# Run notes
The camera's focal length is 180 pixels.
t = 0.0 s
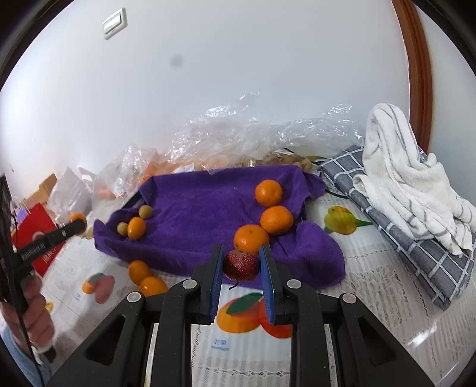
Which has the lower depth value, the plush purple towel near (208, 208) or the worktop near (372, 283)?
The worktop, I think.
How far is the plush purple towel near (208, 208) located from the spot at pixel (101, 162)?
About 526 millimetres apart.
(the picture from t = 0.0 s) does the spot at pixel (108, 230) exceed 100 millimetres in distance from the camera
Yes.
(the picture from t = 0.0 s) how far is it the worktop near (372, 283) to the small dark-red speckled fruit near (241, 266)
Approximately 155 millimetres.
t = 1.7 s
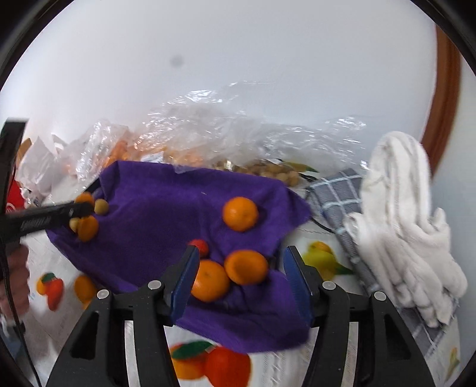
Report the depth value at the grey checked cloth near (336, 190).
249 millimetres.
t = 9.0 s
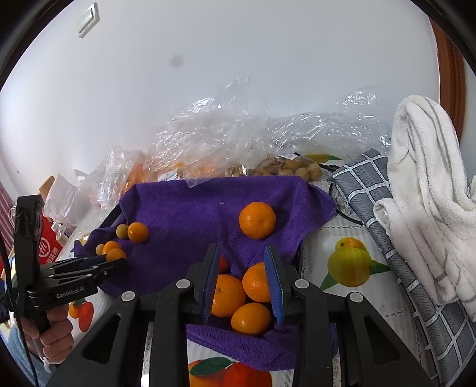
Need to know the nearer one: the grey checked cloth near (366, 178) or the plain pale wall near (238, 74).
The grey checked cloth is closer to the camera.
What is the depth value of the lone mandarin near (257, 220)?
197 millimetres or so.
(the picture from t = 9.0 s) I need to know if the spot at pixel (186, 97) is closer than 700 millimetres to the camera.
Yes.
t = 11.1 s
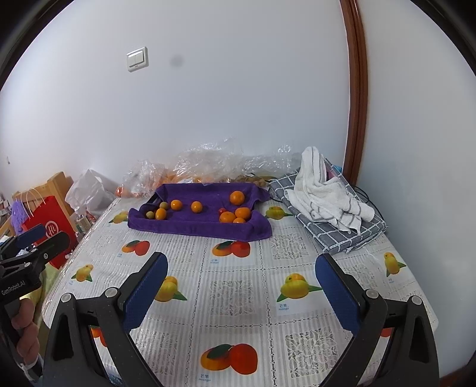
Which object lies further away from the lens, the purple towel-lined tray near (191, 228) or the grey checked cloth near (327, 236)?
Looks like the purple towel-lined tray.
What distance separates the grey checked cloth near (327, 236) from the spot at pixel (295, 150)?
395 millimetres
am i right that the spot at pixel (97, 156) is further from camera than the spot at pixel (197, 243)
Yes.
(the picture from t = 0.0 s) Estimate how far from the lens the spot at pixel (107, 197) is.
That's 422 millimetres.
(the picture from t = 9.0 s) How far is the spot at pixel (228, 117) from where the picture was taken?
277 millimetres.
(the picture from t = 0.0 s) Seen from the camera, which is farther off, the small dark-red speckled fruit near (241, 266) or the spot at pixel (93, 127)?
The spot at pixel (93, 127), by depth.
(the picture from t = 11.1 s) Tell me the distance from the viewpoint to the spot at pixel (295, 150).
The camera is 654 millimetres from the spot at pixel (295, 150).
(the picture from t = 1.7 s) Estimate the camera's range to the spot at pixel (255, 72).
About 275 millimetres.
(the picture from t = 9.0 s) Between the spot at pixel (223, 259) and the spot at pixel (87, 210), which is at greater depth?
The spot at pixel (87, 210) is further away.
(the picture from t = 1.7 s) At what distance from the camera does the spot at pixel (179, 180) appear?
About 289 millimetres from the camera.
